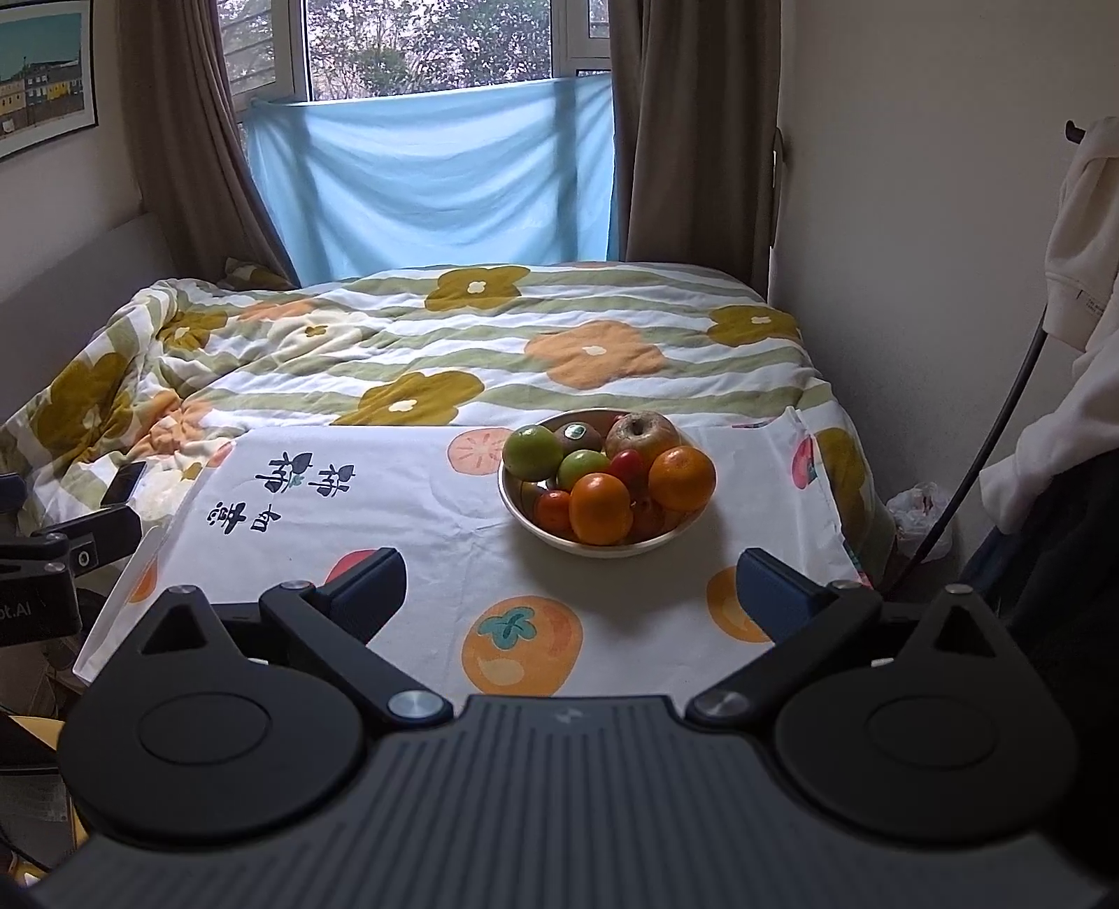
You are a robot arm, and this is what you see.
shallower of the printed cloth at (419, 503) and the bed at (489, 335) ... The printed cloth.
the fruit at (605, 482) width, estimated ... 5.0 centimetres.
